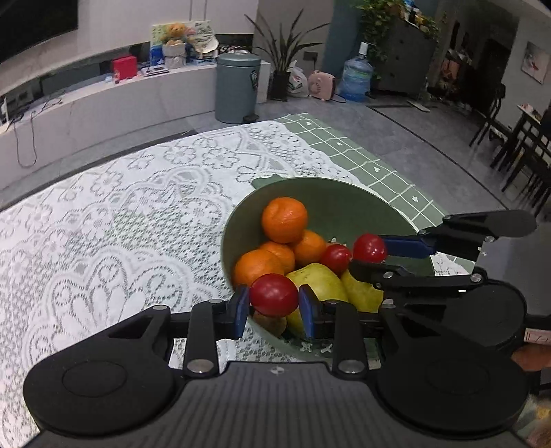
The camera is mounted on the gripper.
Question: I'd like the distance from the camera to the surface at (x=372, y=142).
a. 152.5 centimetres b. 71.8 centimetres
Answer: a.

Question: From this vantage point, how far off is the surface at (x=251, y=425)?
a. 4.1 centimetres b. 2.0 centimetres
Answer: a.

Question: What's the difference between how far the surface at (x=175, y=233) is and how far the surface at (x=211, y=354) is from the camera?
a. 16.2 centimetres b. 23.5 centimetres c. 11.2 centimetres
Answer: b.

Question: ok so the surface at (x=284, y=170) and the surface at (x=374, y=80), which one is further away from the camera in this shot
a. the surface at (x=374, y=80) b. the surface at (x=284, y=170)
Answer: a.

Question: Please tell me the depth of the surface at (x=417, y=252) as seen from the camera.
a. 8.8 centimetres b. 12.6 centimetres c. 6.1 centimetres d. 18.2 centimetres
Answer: d.

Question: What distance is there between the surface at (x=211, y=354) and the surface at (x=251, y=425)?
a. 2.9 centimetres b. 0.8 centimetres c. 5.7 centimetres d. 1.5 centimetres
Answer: a.

